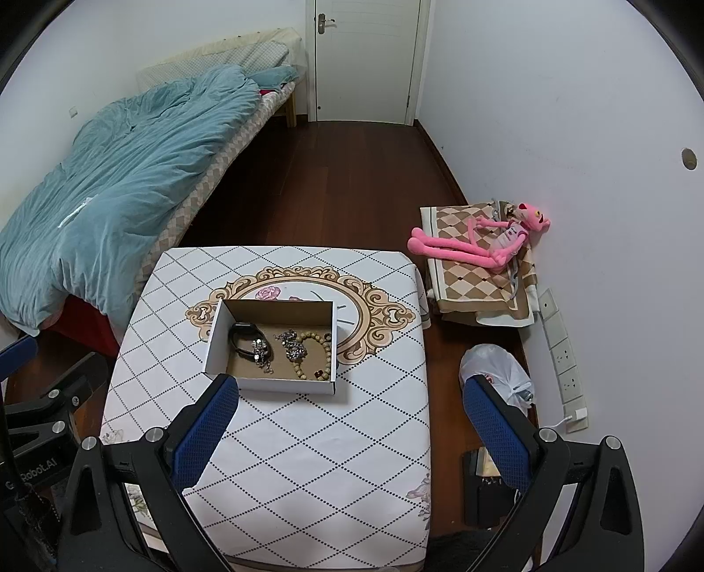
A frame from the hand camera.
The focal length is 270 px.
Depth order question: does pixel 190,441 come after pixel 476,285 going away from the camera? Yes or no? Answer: No.
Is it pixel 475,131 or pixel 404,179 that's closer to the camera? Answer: Pixel 475,131.
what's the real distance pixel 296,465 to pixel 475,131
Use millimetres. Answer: 1460 mm.
